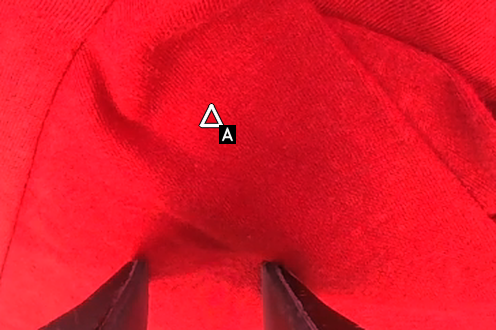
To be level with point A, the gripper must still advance 0.7 centimetres.
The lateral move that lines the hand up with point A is 0.2 centimetres right.
